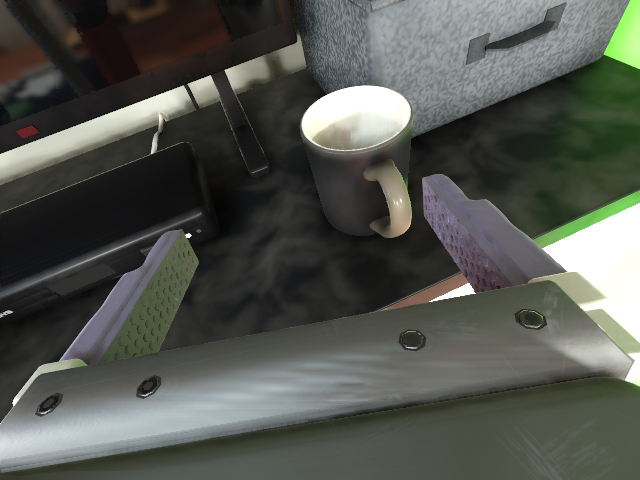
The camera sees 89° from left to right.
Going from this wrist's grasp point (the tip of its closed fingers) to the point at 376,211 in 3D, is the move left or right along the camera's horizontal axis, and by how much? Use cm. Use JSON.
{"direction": "right", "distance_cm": 5.2}

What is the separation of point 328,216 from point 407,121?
0.104 meters

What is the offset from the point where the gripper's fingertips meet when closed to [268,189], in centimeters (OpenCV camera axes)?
(-4.7, -4.5, 19.1)

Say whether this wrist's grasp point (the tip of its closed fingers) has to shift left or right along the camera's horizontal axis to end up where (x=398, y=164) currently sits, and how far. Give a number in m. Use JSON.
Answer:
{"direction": "right", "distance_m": 0.063}

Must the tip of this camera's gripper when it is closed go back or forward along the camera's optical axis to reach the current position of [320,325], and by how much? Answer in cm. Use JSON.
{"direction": "back", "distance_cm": 8.6}

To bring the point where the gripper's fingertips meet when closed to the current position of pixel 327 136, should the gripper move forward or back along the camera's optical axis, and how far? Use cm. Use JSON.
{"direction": "forward", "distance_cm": 12.2}

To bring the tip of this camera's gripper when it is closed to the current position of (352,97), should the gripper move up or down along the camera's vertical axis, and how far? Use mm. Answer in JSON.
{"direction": "up", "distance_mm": 104}

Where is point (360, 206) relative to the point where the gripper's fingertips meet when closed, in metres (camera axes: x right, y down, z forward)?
(0.039, -0.017, 0.097)

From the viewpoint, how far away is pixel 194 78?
13.18 inches

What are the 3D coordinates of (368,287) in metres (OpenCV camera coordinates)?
(0.038, 0.037, 0.256)

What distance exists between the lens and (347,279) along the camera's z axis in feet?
0.863

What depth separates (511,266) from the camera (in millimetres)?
87

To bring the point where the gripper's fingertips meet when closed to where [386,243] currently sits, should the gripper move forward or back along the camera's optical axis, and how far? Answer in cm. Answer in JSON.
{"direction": "forward", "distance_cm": 12.4}

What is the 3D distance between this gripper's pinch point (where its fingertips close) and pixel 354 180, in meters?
0.088

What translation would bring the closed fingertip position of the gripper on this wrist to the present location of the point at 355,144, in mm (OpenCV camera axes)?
(39, -77, 139)

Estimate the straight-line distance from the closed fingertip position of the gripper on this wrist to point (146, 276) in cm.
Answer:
6.9

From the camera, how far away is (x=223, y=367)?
0.062 metres

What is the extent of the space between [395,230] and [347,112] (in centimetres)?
11.2

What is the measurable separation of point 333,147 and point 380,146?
87 mm

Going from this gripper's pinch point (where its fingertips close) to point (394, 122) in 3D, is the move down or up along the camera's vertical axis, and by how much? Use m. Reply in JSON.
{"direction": "up", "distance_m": 0.084}
